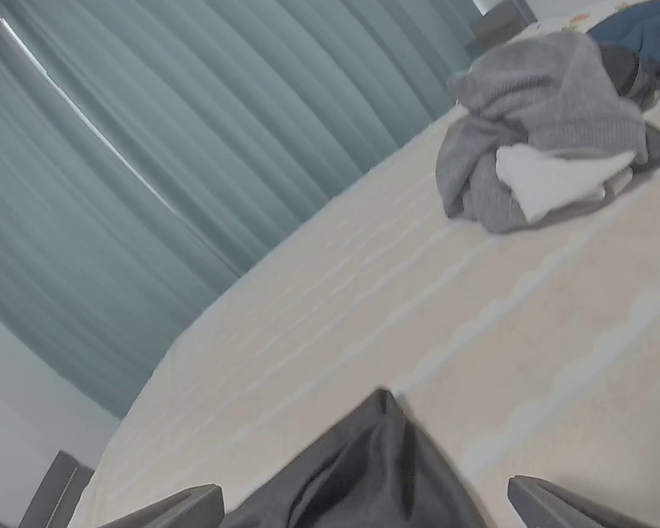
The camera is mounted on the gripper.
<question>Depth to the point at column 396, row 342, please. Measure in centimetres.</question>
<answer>23 cm</answer>
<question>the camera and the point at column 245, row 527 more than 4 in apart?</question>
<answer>Yes</answer>
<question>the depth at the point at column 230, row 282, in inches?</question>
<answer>63 in</answer>
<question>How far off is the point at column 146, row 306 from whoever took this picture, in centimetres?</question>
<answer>165 cm</answer>
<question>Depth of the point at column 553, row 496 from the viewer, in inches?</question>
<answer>2 in</answer>
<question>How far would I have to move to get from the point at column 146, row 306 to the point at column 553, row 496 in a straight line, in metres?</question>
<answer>1.95 m</answer>
